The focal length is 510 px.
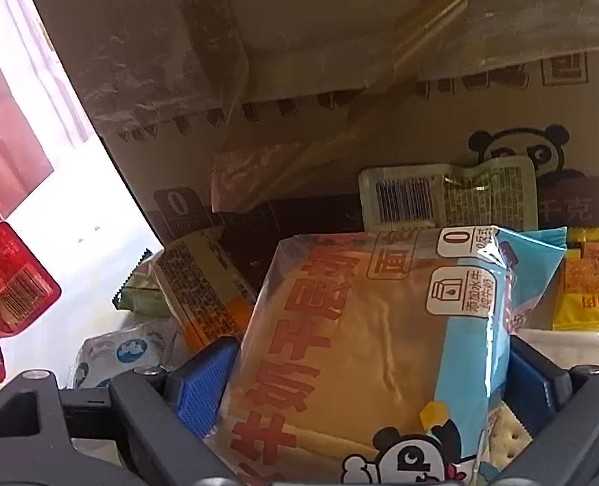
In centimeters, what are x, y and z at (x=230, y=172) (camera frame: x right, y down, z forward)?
(-3.1, -3.1, 22.3)

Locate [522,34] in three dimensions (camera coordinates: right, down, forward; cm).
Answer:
(8.6, -8.3, 17.6)

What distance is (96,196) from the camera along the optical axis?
48.0 centimetres

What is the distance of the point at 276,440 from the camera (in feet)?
0.347

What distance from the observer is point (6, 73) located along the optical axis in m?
0.567

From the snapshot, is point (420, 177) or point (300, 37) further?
point (420, 177)

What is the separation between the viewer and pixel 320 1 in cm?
19.4

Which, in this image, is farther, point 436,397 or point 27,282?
point 27,282

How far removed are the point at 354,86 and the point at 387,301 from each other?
12.4cm

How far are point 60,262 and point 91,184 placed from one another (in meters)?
0.134

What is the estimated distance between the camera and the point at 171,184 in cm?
30.0

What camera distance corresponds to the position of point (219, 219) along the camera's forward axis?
30.6 cm

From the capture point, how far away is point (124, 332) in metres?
0.251

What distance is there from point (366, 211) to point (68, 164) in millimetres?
477

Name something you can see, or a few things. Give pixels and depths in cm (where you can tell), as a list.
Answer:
- bread pack (370,349): 11.2 cm
- cracker pack (569,359)
- green wrapper (447,199): 23.5 cm

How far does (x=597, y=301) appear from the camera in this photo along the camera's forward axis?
7.45 inches

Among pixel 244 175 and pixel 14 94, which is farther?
pixel 14 94

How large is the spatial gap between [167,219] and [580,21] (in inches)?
10.23
